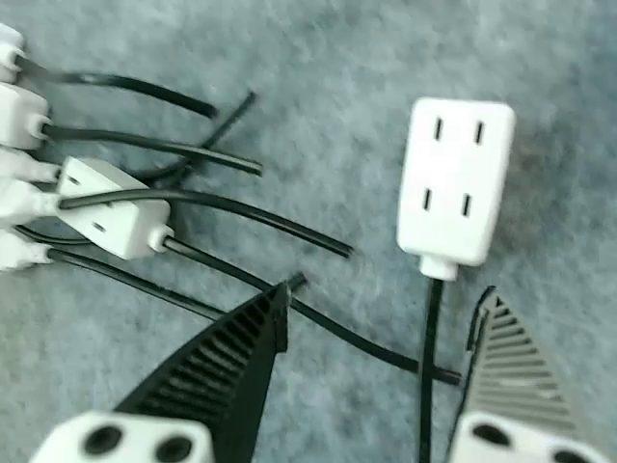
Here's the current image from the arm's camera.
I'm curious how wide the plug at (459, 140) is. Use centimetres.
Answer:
3.0 cm
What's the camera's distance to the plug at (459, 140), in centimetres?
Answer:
13.3 cm
